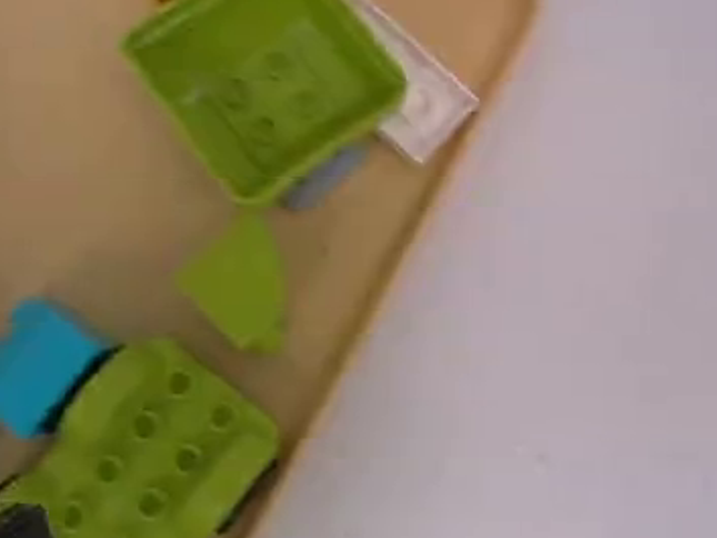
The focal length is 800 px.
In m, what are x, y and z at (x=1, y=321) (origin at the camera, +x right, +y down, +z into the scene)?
(-0.116, 0.017, 0.272)

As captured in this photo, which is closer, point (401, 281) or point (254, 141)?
point (254, 141)

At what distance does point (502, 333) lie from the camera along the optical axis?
10.88 inches

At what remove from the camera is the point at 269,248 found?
244 millimetres

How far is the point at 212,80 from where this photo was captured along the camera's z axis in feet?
0.839

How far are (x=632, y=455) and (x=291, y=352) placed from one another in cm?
12.4

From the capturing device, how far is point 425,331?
27.6 centimetres

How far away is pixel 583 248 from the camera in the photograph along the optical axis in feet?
0.922

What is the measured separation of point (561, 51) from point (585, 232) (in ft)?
0.229

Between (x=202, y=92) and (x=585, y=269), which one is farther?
(x=585, y=269)

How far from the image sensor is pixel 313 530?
0.267 meters

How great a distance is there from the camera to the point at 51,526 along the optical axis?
0.780ft

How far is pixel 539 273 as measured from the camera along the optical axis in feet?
0.918

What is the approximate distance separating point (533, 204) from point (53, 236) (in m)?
0.165

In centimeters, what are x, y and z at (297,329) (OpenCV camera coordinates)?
(-2.0, 2.0, 27.2)

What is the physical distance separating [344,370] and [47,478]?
9.4 cm

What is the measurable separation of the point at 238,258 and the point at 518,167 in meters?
0.108

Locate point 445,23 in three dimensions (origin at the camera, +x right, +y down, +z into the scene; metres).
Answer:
(0.032, -0.090, 0.288)

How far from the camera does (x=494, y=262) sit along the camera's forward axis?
280 millimetres

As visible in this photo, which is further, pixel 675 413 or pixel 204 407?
pixel 675 413

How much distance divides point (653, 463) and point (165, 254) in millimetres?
183
